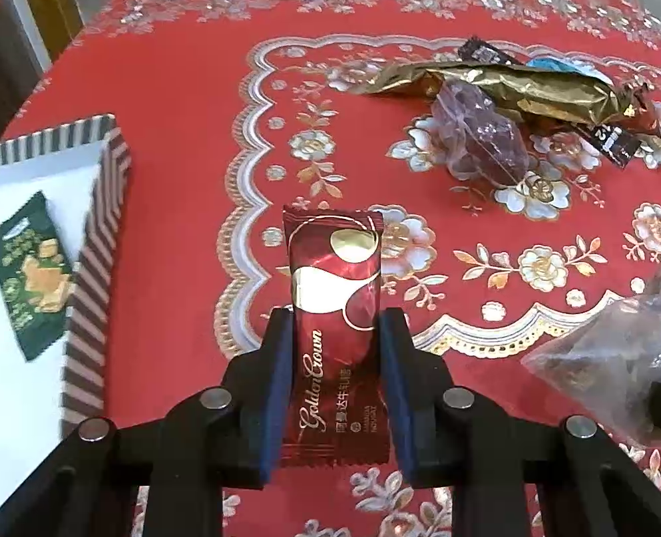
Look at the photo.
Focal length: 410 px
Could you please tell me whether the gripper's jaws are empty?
No, they aren't.
Let me know the depth of the striped tray at pixel 90,257. In cm, please. Roughly is fine.
17cm
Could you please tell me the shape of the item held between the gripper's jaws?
It is a long rectangle.
What's the range from the camera to the red Golden Crown bar at pixel 334,304 in cm? Roughly is fine.
12cm
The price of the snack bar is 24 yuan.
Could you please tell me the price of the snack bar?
24 yuan
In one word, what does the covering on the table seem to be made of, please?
Fabric
